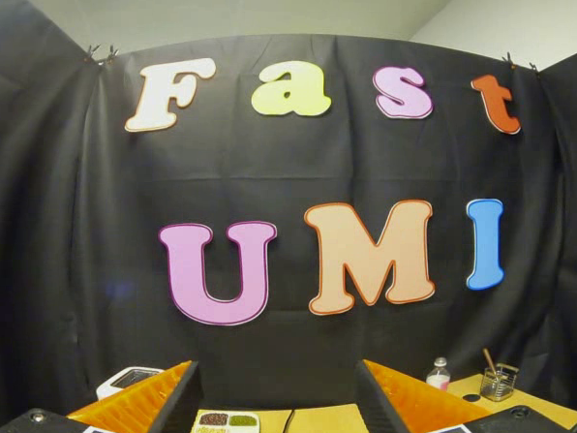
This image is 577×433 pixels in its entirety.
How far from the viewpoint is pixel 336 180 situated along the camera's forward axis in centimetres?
74.0

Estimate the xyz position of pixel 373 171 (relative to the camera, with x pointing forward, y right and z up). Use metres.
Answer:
(0.746, 0.212, 0.127)

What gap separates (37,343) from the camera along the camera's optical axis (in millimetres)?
527

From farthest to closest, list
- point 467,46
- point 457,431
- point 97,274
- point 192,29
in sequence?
point 192,29
point 467,46
point 97,274
point 457,431

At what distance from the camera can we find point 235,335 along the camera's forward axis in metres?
0.70

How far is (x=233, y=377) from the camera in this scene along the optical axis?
692 millimetres

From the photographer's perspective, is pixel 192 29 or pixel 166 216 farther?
pixel 192 29

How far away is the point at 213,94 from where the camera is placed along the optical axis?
2.518 feet

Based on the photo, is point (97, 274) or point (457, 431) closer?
point (457, 431)

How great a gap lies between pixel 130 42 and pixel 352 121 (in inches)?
80.68

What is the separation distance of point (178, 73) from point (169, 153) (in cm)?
30.7

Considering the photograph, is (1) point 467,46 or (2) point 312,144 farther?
(1) point 467,46

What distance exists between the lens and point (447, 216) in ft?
2.44

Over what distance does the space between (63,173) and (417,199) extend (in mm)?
952

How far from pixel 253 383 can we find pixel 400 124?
86.8 centimetres

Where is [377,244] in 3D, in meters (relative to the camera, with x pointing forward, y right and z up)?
(0.723, 0.214, -0.076)

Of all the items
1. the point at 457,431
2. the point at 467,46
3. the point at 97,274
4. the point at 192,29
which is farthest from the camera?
the point at 192,29

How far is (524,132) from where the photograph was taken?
2.480 feet

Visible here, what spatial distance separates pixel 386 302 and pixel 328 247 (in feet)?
0.72

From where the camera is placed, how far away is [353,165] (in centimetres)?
74.7

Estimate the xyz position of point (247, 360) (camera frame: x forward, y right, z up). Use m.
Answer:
(0.696, -0.100, -0.411)

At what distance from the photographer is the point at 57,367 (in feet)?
1.86

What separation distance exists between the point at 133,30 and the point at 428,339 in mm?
2558
